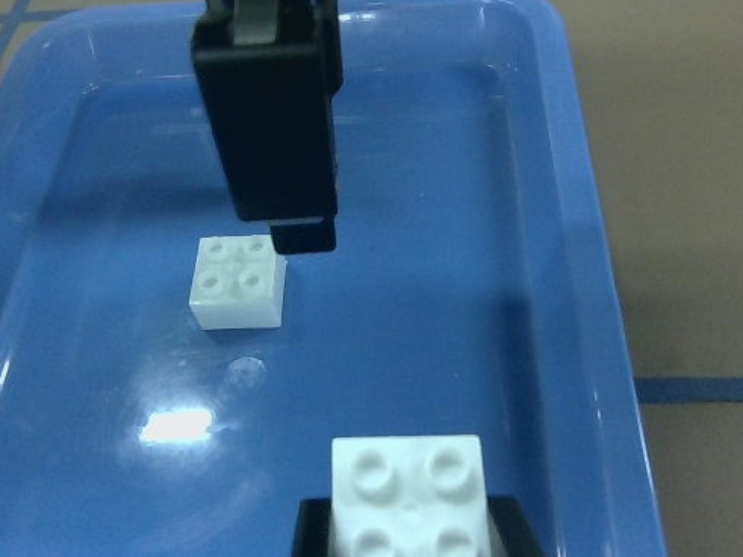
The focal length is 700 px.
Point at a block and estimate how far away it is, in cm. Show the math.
Position in the image: (410, 532)
Endpoints: (333, 519), (485, 515)
Apparent span = sqrt((485 - 333)^2 + (519 - 515)^2) = 152 px
Physical span ≈ 3.1 cm
Distance = focal length * physical span / apparent span = 700 * 3.1 / 152 = 14.3 cm
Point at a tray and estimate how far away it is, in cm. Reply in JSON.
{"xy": [88, 459], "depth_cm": 25.4}
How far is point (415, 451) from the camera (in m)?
0.148
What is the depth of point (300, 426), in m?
0.254
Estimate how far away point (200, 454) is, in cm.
25.1
